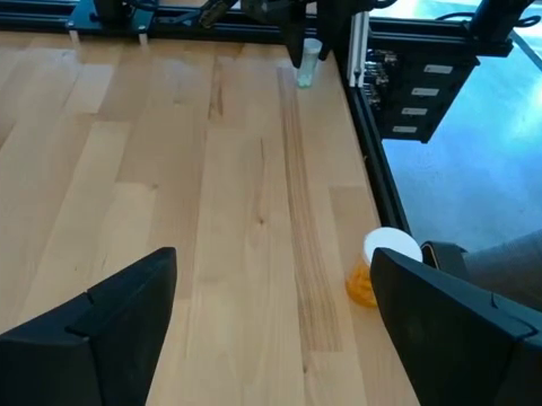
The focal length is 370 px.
Q: What is the range offset of pixel (256,94) behind pixel (89,129)?
A: 8.2 centimetres
Q: What is the range offset of pixel (376,201) behind pixel (252,358)?
A: 13.3 centimetres
Q: What is the range offset of pixel (102,178) behind pixel (7,312)?
A: 10.0 centimetres
